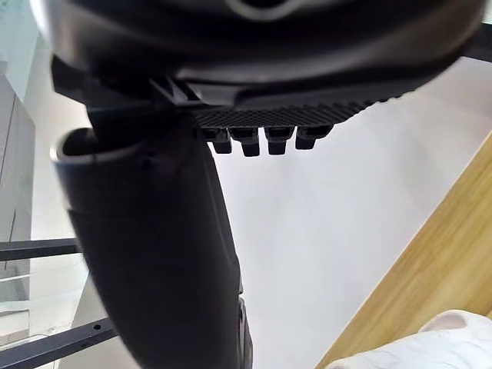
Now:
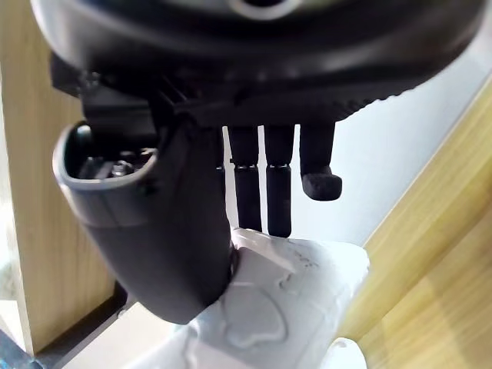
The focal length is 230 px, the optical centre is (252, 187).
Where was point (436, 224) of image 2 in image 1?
out of view
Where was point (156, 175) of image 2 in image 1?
on the gripper
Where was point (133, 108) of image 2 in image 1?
on the gripper
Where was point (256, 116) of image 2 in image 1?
on the gripper
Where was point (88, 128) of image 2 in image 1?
on the gripper
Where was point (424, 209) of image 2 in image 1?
out of view
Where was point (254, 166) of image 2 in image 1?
moved
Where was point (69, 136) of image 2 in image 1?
on the gripper
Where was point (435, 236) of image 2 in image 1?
out of view
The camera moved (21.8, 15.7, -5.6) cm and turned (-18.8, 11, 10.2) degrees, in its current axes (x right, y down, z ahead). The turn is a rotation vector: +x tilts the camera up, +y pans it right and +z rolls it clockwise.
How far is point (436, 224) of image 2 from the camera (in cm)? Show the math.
In image 1: out of view, so can't triangulate
Estimated depth: about 20.7 cm
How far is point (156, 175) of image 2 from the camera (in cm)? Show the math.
In image 1: it moves with the camera, so can't triangulate
Estimated depth: about 4.8 cm
